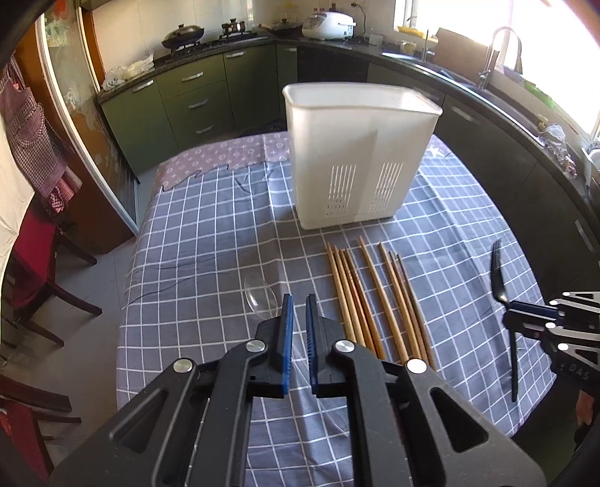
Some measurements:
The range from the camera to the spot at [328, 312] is 223 millimeters.
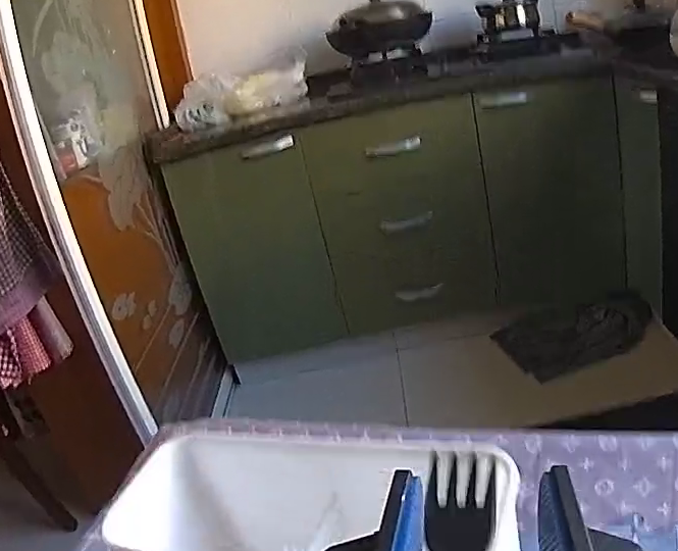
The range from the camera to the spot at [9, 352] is 1289 millimeters.
